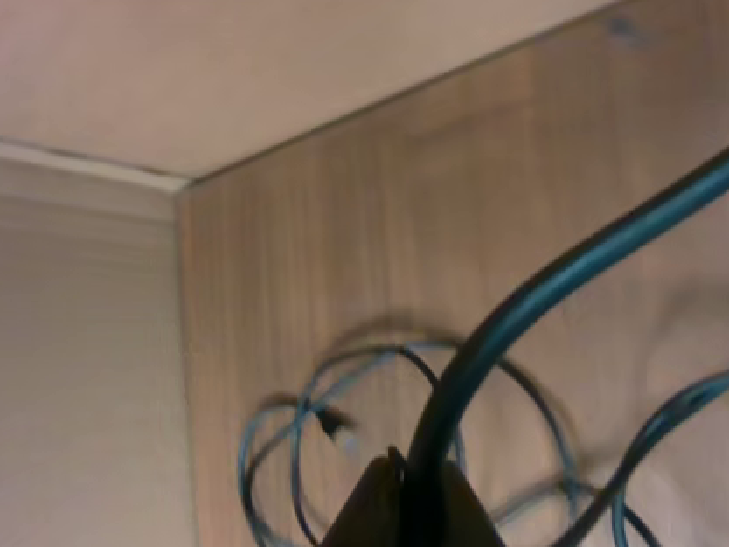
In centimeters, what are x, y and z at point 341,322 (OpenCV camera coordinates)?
(-1.6, 3.8, 44.8)

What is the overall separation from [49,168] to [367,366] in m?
0.330

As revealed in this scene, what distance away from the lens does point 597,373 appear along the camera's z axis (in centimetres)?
31.9

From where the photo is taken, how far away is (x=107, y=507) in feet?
1.671

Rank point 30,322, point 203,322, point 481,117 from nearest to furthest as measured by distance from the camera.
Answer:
point 481,117 → point 30,322 → point 203,322

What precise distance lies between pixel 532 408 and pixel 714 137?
0.186 m

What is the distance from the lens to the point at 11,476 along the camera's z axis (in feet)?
1.516

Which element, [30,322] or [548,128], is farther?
[30,322]

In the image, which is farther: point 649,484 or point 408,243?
point 408,243

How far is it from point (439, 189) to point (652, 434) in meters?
0.206

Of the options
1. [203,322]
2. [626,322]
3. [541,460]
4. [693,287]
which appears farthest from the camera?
[203,322]

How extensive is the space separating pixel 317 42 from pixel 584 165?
0.578ft

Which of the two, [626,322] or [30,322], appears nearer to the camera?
[626,322]

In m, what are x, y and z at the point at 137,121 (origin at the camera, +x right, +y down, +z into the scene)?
(-0.170, -0.115, 0.445)

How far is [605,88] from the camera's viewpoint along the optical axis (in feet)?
1.057

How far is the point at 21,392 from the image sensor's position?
0.477m

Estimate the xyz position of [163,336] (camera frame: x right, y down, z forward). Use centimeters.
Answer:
(-19.4, 6.1, 57.2)

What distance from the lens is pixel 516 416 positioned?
0.350 meters

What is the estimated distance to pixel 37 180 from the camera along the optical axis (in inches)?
20.11

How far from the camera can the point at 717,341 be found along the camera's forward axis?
0.279m

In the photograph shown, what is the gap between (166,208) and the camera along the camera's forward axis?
0.594 metres

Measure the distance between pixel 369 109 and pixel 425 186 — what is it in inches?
3.25

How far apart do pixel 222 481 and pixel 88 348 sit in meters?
0.169
